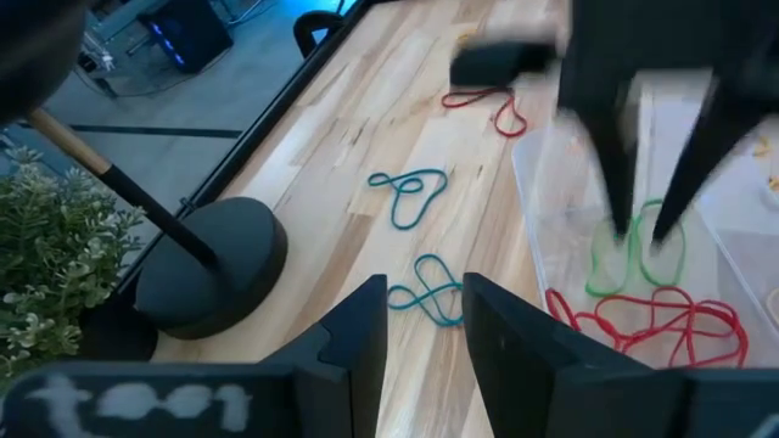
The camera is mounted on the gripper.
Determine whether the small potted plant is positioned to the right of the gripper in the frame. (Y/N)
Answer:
N.
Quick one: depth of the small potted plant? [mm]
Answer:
267
